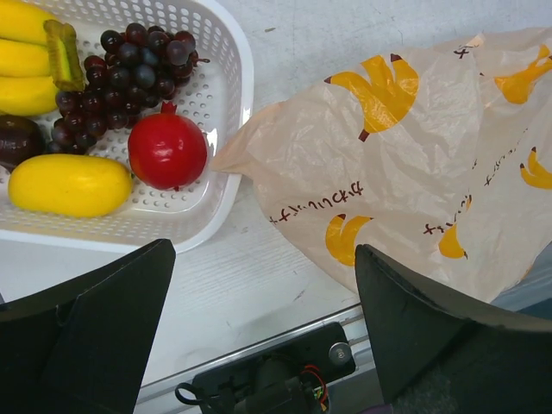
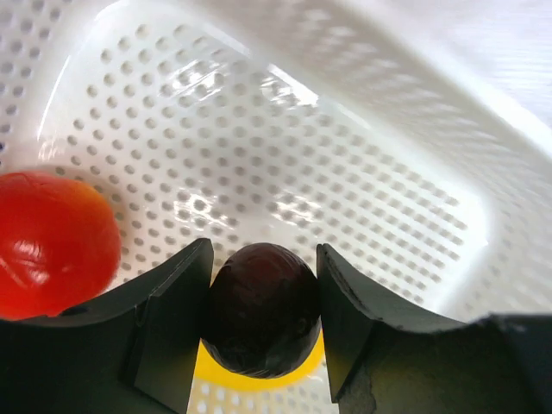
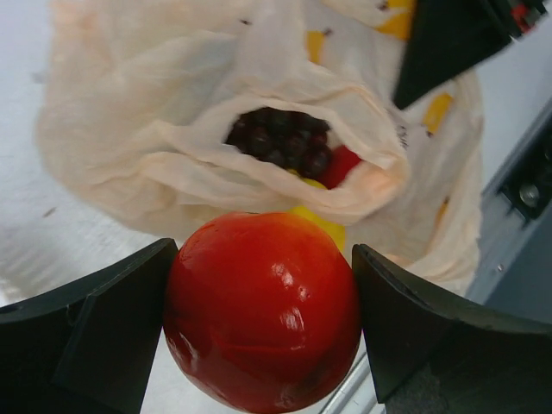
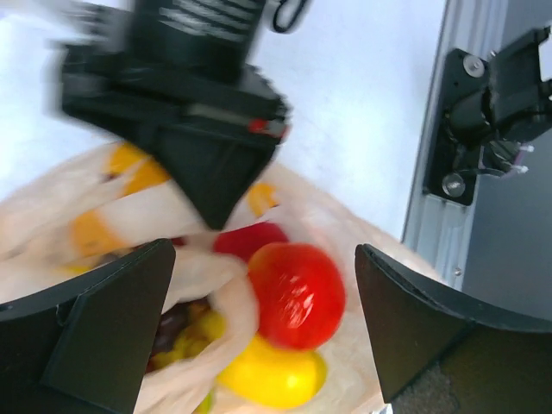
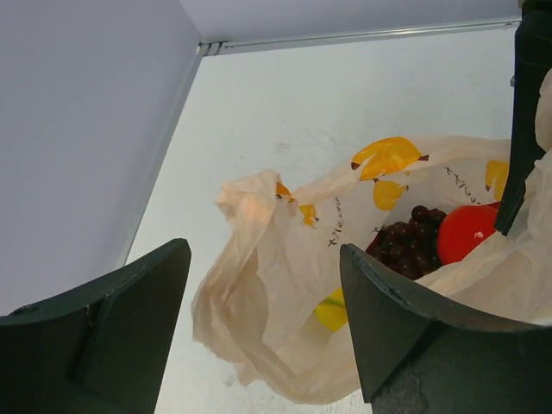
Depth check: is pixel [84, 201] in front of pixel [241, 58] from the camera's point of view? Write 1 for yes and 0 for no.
1
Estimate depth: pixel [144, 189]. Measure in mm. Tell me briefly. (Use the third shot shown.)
The z-distance from the camera to pixel [144, 189] is 220 mm.
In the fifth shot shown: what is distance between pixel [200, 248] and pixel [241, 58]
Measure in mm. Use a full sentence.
A straight line from pixel [200, 248] to pixel [241, 58] would be 423 mm long.
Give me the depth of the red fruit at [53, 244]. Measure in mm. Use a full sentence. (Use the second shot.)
In camera coordinates, the red fruit at [53, 244] has a depth of 160 mm.
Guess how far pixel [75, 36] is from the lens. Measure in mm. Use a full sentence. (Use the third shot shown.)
Seen from the camera, pixel [75, 36] lies at a depth of 324 mm.
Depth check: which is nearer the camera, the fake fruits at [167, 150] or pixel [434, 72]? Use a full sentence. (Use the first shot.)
Comparing how far the fake fruits at [167, 150] and pixel [434, 72] are from the camera, the nearer is pixel [434, 72].
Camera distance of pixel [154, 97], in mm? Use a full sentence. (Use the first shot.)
By my estimate, pixel [154, 97] is 340 mm from the camera.
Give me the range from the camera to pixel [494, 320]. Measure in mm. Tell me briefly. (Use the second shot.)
The z-distance from the camera to pixel [494, 320] is 33 mm.
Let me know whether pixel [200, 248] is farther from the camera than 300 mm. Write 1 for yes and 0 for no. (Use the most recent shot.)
1
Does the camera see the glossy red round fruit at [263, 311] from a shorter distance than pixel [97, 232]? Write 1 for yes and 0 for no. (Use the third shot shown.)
1
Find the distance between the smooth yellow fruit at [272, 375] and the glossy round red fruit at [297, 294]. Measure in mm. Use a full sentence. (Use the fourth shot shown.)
Going straight from the smooth yellow fruit at [272, 375] to the glossy round red fruit at [297, 294] covers 78 mm.
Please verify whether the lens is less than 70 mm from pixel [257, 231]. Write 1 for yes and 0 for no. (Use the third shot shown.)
0
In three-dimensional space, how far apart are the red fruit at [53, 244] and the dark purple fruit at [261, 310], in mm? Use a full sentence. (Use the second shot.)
Measured point to point, the red fruit at [53, 244] and the dark purple fruit at [261, 310] are 108 mm apart.
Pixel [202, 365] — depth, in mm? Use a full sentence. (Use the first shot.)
The estimated depth of pixel [202, 365] from the camera is 416 mm.
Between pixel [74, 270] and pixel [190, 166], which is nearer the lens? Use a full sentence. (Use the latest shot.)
Of pixel [74, 270] and pixel [190, 166], the one nearer the lens is pixel [74, 270].
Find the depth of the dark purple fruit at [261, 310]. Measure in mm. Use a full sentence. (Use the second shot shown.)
The dark purple fruit at [261, 310] appears at a camera distance of 128 mm.
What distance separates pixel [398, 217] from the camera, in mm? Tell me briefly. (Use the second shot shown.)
The camera sees pixel [398, 217] at a depth of 233 mm.
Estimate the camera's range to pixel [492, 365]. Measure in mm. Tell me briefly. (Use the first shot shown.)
Pixel [492, 365] is at a depth of 56 mm.
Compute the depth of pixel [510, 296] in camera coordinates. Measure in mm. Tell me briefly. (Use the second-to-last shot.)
The scene depth at pixel [510, 296] is 428 mm.
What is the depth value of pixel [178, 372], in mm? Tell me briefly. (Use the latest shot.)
The range from the camera to pixel [178, 372] is 508 mm.
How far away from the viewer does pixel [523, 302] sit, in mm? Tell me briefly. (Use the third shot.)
Looking through the camera, pixel [523, 302] is about 442 mm away.
